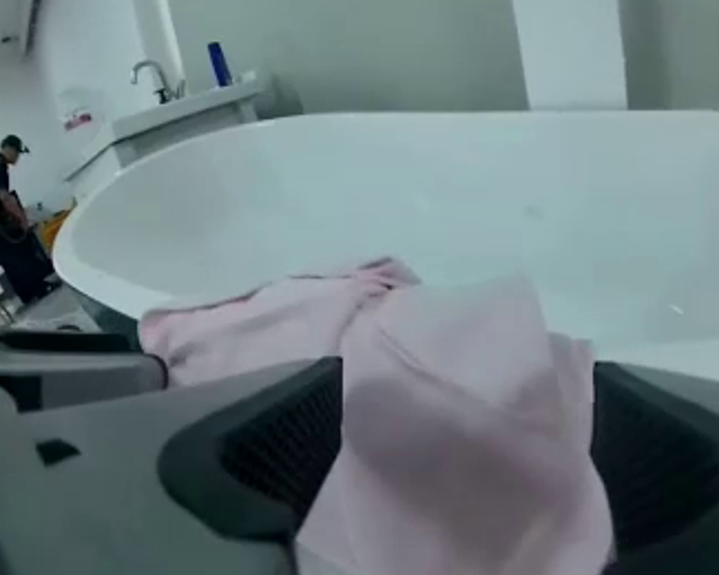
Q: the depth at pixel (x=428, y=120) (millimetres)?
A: 682 mm
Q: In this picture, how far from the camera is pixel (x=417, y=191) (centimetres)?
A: 76 cm
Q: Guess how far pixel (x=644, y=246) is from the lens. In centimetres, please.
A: 51 cm
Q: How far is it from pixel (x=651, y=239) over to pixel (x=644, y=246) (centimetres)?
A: 2 cm
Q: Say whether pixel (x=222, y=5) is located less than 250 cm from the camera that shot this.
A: Yes
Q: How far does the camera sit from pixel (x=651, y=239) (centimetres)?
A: 49 cm
